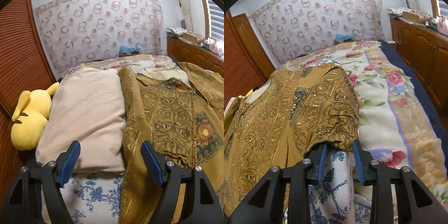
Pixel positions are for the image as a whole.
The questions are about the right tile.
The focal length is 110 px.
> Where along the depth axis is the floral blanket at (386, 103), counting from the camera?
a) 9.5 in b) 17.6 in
b) 17.6 in
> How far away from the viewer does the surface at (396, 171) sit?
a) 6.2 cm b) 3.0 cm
a) 6.2 cm
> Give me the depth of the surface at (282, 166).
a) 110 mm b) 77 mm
a) 110 mm
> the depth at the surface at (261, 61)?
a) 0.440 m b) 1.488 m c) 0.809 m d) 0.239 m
b) 1.488 m
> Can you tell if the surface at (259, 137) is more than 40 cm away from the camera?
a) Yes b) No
b) No
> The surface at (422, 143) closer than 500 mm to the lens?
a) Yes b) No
a) Yes
